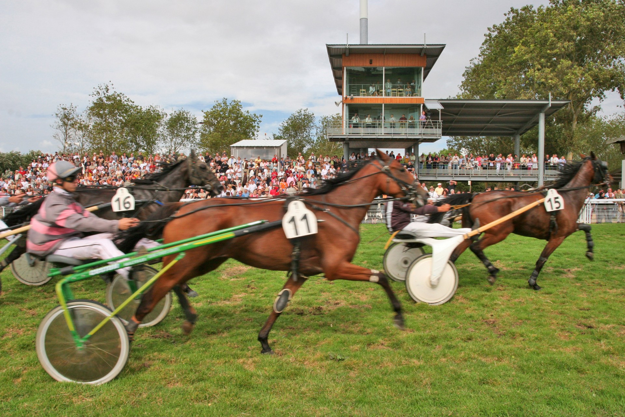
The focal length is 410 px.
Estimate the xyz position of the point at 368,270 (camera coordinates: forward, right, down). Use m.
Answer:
(4.48, 0.62, 0.68)

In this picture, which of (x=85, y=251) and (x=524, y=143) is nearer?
(x=85, y=251)

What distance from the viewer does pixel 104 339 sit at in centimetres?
374

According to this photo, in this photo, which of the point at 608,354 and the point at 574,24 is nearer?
the point at 608,354

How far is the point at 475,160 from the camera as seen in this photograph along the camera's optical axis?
2694 centimetres

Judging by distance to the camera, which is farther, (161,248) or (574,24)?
(574,24)

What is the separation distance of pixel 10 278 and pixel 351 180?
7114 millimetres

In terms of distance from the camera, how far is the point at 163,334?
4.92 metres

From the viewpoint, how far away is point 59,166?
13.5 ft

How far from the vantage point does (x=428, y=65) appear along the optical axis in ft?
93.9

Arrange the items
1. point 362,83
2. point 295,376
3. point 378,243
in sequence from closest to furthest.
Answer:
point 295,376
point 378,243
point 362,83

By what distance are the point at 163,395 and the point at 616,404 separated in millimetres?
3684

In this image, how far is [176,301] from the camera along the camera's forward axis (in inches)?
243

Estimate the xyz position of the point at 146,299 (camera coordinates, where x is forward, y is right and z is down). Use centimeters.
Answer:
(411, -168, 92)

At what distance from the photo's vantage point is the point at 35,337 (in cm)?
481

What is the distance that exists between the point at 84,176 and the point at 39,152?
107ft

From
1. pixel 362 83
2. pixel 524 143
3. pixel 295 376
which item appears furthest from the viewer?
pixel 524 143

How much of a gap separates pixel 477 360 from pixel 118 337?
11.4 ft

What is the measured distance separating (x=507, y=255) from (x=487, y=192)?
116 inches

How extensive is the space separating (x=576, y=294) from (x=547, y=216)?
53.2 inches

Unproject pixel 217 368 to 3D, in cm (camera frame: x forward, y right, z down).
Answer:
(395, -92, 155)

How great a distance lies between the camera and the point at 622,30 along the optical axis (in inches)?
1144

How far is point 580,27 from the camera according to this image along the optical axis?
95.7 ft
